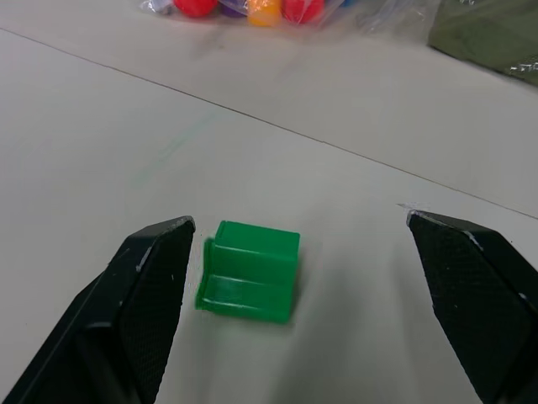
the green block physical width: 3.2 cm
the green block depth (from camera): 11.2 cm
